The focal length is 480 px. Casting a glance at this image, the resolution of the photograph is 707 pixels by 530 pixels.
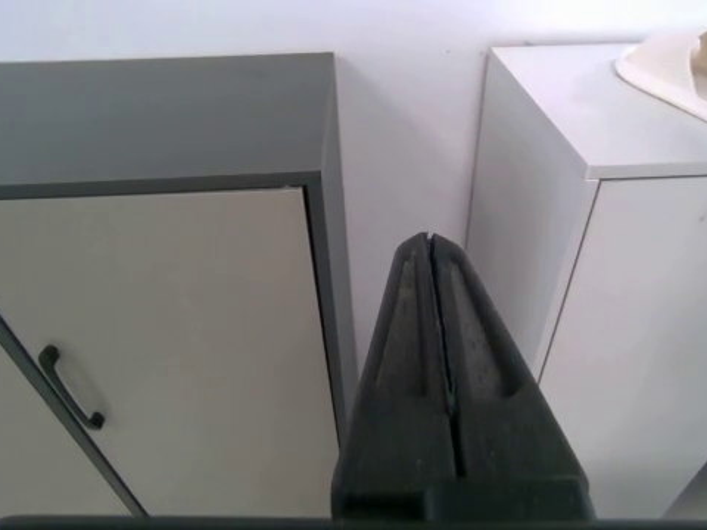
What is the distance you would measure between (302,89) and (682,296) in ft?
1.006

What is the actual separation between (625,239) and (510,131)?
0.470ft

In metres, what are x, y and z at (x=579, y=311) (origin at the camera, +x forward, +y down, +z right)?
(0.320, 0.032, 0.156)

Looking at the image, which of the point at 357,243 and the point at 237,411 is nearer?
the point at 237,411

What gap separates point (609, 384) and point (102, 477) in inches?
19.21

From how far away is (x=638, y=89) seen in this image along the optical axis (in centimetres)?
32.2

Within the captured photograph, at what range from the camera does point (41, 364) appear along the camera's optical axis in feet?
1.125

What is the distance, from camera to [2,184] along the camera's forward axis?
268 millimetres

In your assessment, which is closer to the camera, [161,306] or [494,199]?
[161,306]

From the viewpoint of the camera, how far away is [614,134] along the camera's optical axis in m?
0.261

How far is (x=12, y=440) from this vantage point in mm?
433

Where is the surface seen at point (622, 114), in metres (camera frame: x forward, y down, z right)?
(0.286, -0.094, 0.167)

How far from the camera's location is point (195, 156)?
271 millimetres

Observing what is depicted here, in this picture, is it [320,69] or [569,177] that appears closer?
[569,177]

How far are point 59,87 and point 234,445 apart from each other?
332mm

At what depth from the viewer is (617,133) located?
0.862 feet

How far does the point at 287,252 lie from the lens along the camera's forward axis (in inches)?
11.02
